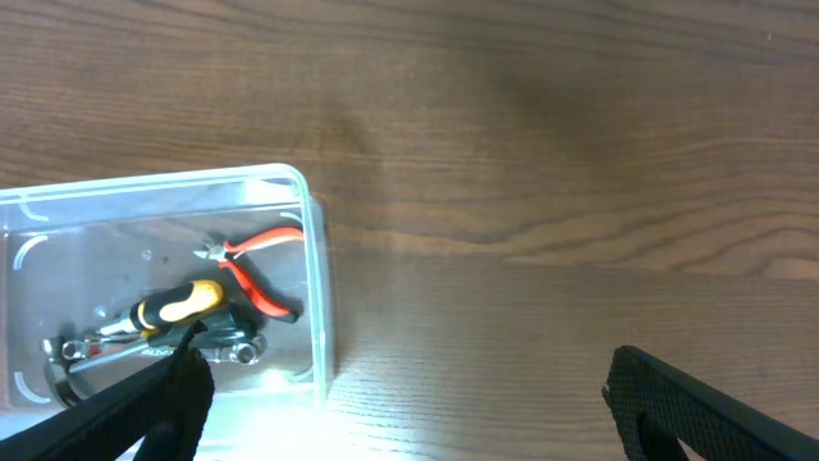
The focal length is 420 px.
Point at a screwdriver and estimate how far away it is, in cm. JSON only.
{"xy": [195, 296], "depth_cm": 32.7}
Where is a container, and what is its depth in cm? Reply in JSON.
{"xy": [104, 237], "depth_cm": 37.3}
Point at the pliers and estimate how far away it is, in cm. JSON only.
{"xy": [225, 251], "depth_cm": 36.6}
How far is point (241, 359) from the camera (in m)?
0.352
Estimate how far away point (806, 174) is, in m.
0.361
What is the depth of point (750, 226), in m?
0.358
